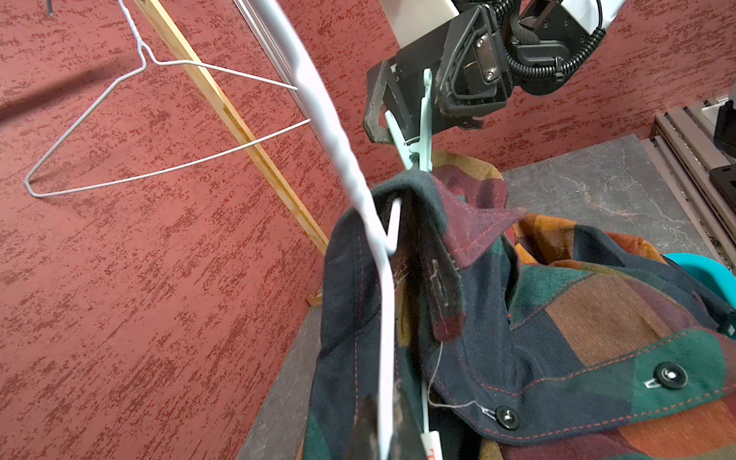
The vector from pixel [213, 59] to the plaid shirt seen at [621, 340] has a length of 77.6 centimetres.
The depth of pixel [424, 310] is 15.2 centimetres.
Along the camera's viewing axis, the plaid shirt seen at [621, 340] is 17.0 centimetres out.
The estimated distance from pixel [442, 195] to pixel [47, 458] is 54.7 centimetres.
Relative to the camera, pixel [47, 458] sits at a depth of 39.1 centimetres.
The camera's distance to pixel [213, 59] is greater than its distance to pixel [442, 195] by 54.7 centimetres.
From where the picture was taken, pixel [12, 157] is about 40.6 centimetres away.
Weighing pixel [60, 125] against pixel [277, 360] for camera distance, the nearer is pixel [60, 125].
